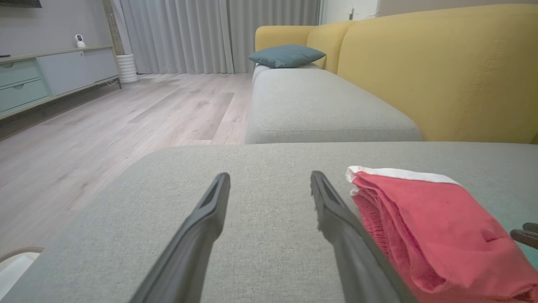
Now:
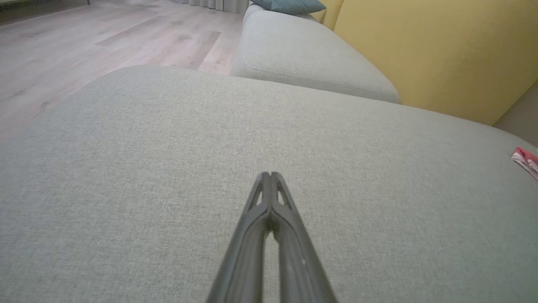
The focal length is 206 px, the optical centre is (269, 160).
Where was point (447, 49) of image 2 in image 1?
[457, 77]
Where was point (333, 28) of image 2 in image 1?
[336, 72]
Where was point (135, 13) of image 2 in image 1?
[159, 90]
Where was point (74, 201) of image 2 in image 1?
out of view
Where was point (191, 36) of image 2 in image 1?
[208, 101]
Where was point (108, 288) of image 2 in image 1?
out of view
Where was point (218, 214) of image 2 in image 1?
out of view
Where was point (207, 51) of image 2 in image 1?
[223, 112]
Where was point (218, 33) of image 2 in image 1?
[232, 93]
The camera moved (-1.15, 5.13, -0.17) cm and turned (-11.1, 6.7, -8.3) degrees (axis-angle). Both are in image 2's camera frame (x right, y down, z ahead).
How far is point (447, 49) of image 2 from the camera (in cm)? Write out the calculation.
Same point in image 1: (457, 77)
Lens distortion: too large to triangulate
Depth by eye ≈ 56.8 cm
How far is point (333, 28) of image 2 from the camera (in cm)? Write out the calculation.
Same point in image 1: (336, 72)
Lens distortion: small
Corrected for the turn = (336, 72) rotated by (11.1, -6.7, 8.3) degrees = (331, 35)
Parallax in y = 35 - 28 = 7 px, too small to triangulate
Depth by eye ≈ 143.3 cm
